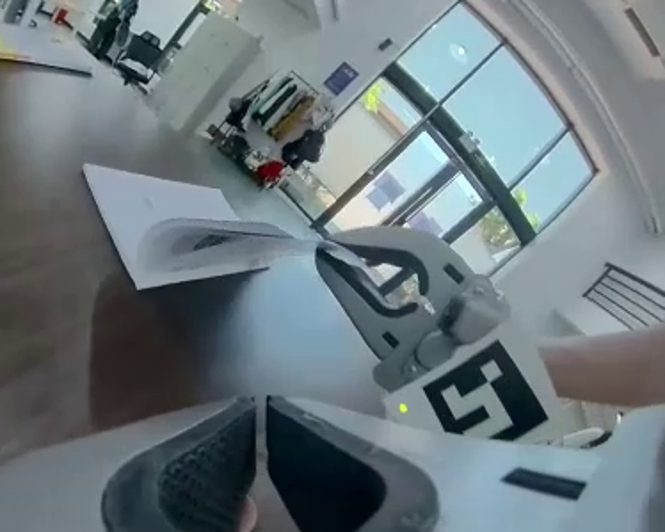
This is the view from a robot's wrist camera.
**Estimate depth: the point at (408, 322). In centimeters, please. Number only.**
20.4

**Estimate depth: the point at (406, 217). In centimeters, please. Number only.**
427.1

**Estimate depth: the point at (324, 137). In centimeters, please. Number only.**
355.4

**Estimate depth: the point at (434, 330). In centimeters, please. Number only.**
19.4

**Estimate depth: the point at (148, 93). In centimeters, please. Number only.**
292.7

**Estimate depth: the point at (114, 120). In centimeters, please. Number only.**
34.1

